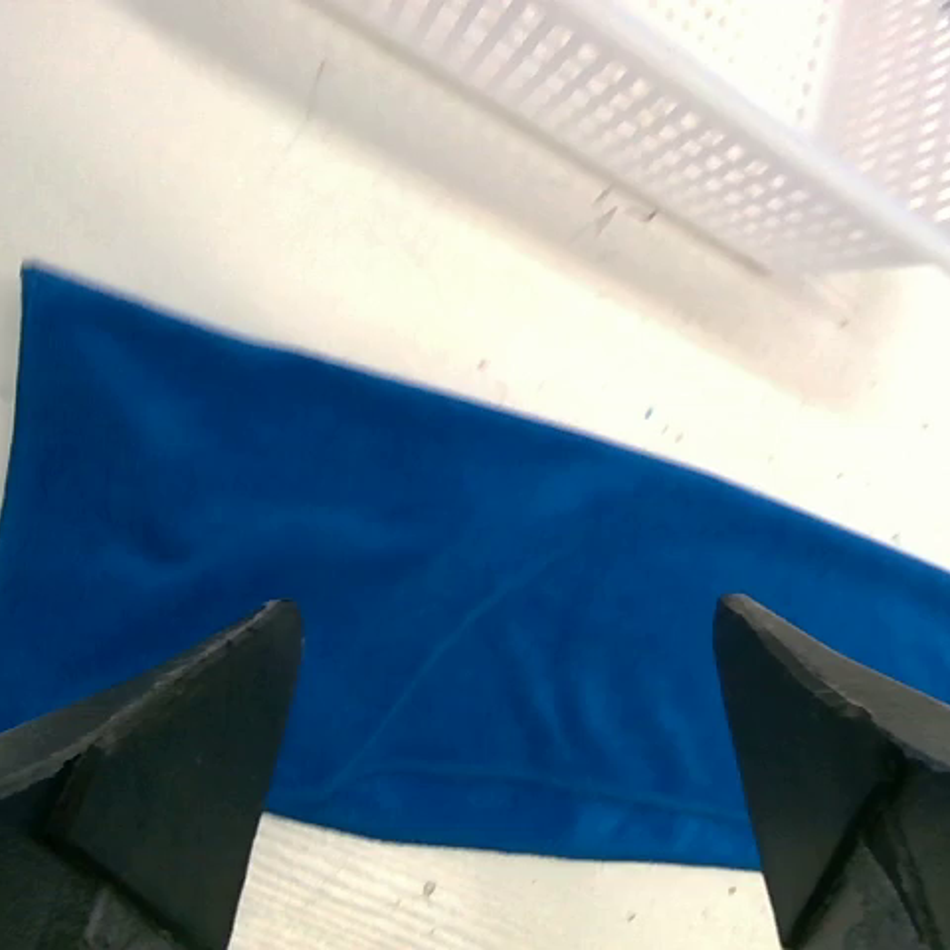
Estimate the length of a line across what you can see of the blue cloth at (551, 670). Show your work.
Physical span ≈ 15.5 cm
Opposite edges: (512, 849), (603, 443)
Span in the image = √((603 - 512)² + (849 - 443)²) = 416 px
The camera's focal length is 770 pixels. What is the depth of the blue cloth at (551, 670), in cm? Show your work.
Distance from the camera = focal length · physical span / span in the image = 770 · 15.5 / 416 = 28.7 cm
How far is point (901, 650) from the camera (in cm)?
37.5
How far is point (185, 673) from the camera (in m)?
0.102
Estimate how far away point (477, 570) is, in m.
0.281
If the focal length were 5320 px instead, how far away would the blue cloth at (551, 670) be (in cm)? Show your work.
Distance from the camera = focal length · physical span / span in the image = 5320 · 15.5 / 416 = 198.2 cm
